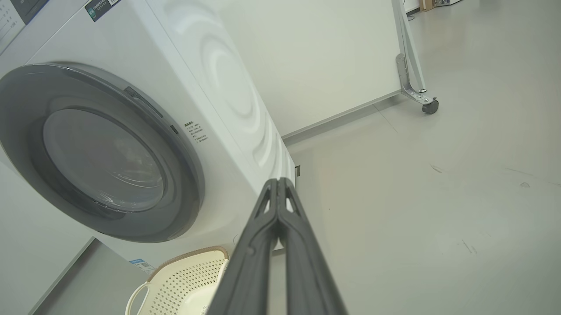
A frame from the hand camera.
Q1. what is distance between the spot at pixel (477,43) and the spot at pixel (253,36)
(A) 750 mm
(B) 1291 mm
A1. B

Q2. How far away from the viewer does the spot at pixel (52,196) sit?
(A) 531 mm
(B) 858 mm
(C) 328 mm
A2. A

Q3. For this photo, is the spot at pixel (477,43) or the spot at pixel (104,35) closer to the camera?
(A) the spot at pixel (104,35)
(B) the spot at pixel (477,43)
A3. A

Q4. Tell me how far it is between the spot at pixel (212,247) and the spot at pixel (52,196).
(A) 609 mm
(B) 431 mm
A4. B

Q5. Tell me if the spot at pixel (315,107) is farther away than the spot at pixel (212,247).
(A) Yes
(B) No
A5. A

Q6. How far does the spot at pixel (335,105) sit from the spot at pixel (315,107)?
(A) 99 mm
(B) 70 mm
(C) 140 mm
(D) 199 mm
A6. A

Q7. If I'm looking through this camera, how far away is the spot at pixel (335,105)?
(A) 235 mm
(B) 1064 mm
(C) 110 mm
(D) 500 mm
A7. B

Q8. What's the depth to the spot at pixel (253,36)?
(A) 325 mm
(B) 906 mm
(C) 542 mm
A8. B

